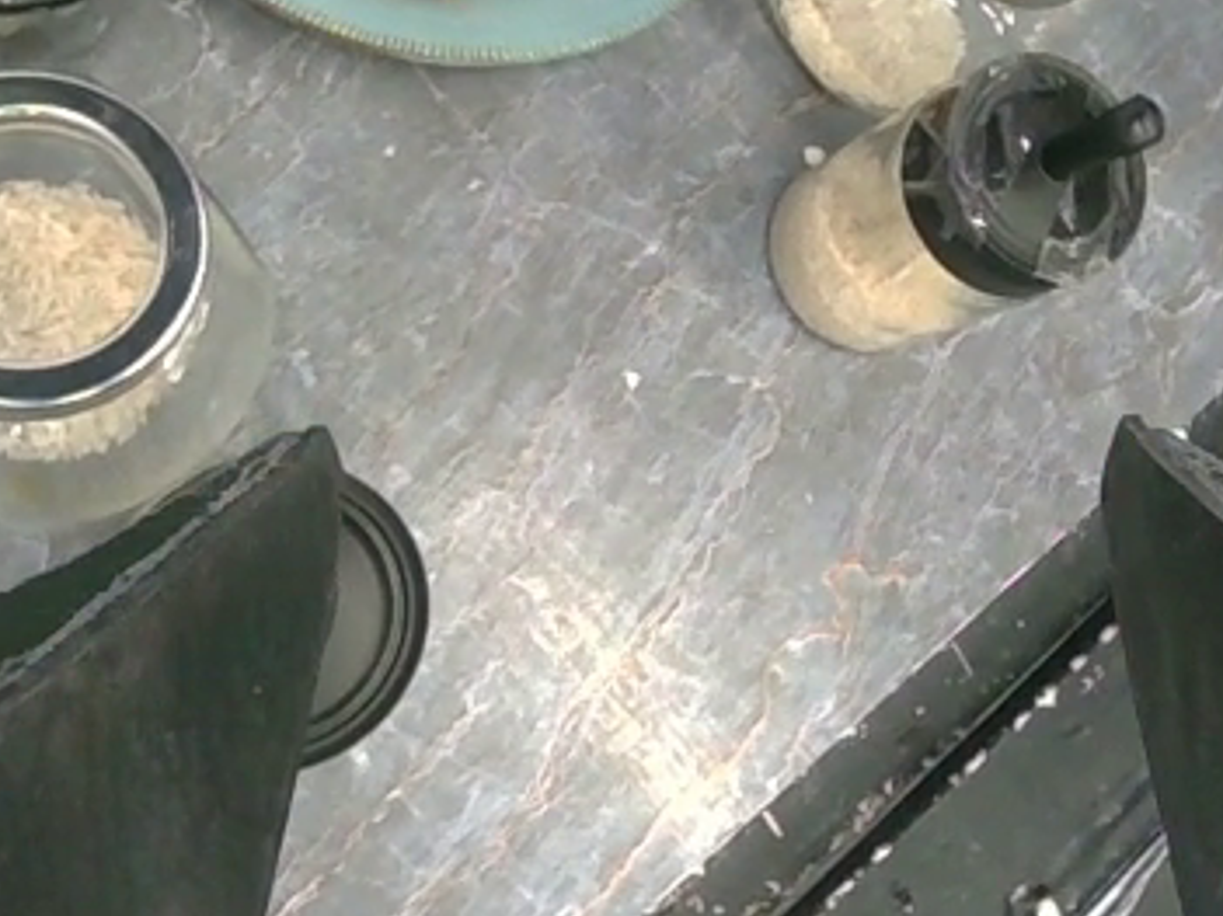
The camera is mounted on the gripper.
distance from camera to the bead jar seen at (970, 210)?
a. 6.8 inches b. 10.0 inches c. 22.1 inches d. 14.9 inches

d

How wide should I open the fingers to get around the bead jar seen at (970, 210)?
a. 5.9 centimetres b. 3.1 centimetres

a

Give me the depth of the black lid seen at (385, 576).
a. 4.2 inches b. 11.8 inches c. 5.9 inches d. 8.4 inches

b

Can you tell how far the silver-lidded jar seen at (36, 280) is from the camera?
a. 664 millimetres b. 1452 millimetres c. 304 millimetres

c

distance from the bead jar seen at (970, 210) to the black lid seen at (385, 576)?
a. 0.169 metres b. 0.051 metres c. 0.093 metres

a

